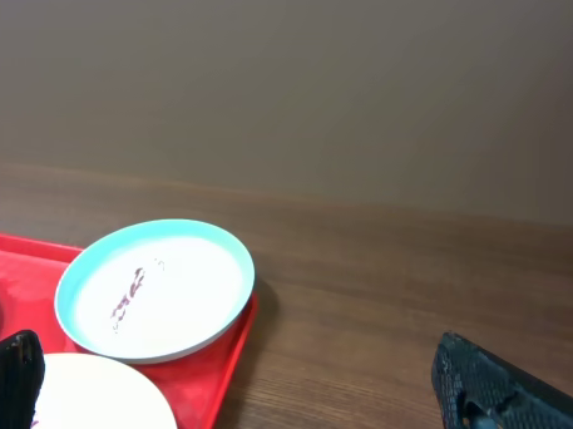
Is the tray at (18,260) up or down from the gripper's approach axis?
Down.

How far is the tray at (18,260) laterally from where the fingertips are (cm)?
25.4 centimeters left.

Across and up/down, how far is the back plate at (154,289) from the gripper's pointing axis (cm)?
8.4 centimeters left / 17.2 centimeters down.

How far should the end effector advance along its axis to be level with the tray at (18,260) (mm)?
319 millimeters.

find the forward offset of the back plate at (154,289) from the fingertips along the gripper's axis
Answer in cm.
25.5 centimeters.

